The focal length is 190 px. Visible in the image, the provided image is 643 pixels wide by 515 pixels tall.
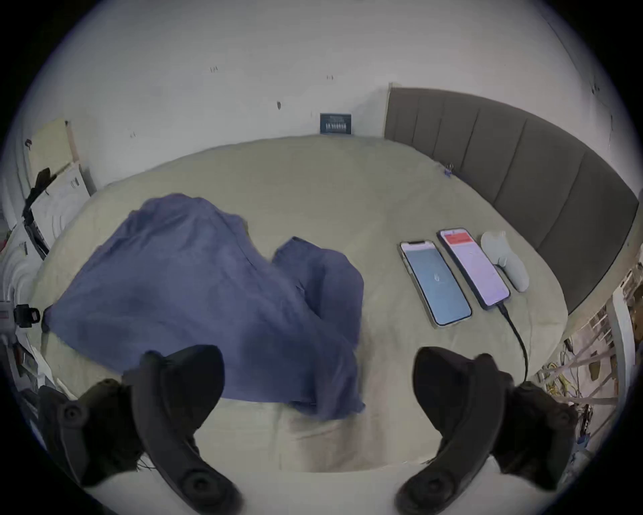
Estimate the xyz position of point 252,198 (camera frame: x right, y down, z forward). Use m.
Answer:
(-0.158, -0.136, 0.405)

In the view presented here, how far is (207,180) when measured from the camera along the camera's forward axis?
1.631ft

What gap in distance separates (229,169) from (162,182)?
1.028 feet

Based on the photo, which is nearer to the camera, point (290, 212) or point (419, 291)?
point (419, 291)

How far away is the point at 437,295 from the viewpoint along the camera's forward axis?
24.7cm

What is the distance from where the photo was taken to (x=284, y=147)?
700 millimetres

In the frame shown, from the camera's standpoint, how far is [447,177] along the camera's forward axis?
0.470 m

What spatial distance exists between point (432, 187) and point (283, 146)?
0.596m

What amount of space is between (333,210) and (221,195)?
0.933 ft

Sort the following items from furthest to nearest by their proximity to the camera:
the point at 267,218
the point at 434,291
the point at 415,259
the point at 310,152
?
1. the point at 310,152
2. the point at 267,218
3. the point at 415,259
4. the point at 434,291

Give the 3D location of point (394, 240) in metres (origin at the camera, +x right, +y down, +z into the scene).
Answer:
(0.128, -0.030, 0.316)

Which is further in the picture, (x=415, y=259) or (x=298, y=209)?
(x=298, y=209)

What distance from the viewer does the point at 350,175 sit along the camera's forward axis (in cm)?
47.9

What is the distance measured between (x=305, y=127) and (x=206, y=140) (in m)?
0.569

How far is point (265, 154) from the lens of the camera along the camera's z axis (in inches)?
24.99

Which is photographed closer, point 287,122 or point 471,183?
point 471,183

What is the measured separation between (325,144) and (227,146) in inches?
20.49

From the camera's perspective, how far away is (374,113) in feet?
2.857

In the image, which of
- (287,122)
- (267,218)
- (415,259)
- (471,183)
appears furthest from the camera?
(287,122)

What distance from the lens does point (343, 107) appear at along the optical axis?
833 millimetres

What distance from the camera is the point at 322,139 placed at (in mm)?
765

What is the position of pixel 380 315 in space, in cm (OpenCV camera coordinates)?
(7.6, 7.4, 23.1)

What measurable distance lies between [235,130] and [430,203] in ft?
3.347
